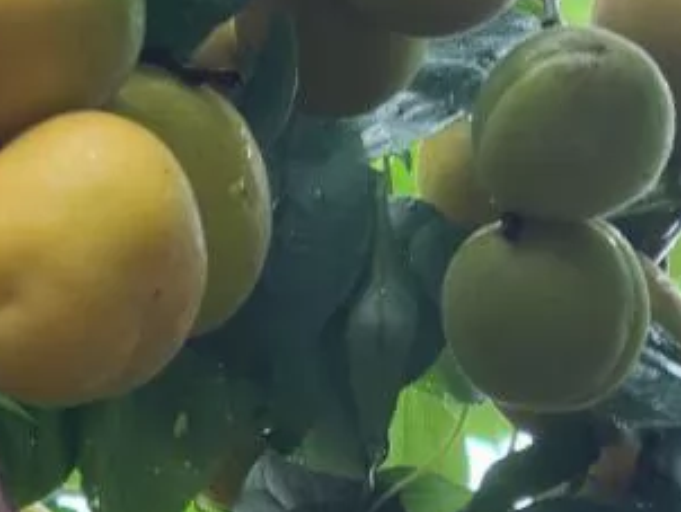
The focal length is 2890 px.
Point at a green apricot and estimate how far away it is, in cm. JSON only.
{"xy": [546, 312], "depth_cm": 58.1}
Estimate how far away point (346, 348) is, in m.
0.618
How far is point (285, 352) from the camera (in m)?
0.596
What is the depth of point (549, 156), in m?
0.583
